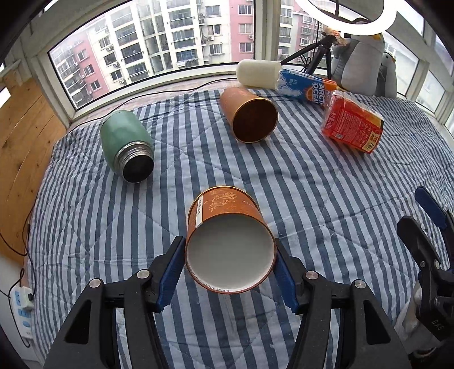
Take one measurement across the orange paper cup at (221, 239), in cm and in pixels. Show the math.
True size ≈ 5.1 cm
Opposite edges: (186, 237), (275, 243)
Size in pixels = √((275 − 186)² + (243 − 237)²) = 89 px
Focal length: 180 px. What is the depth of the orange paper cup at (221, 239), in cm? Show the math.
Distance = focal length × true size / size in pixels = 180 × 5.1 / 89 = 10.3 cm
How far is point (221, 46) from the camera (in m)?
0.384
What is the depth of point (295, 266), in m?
0.085
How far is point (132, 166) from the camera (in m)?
0.199
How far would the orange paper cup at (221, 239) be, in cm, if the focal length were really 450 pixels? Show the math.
Distance = focal length × true size / size in pixels = 450 × 5.1 / 89 = 25.8 cm
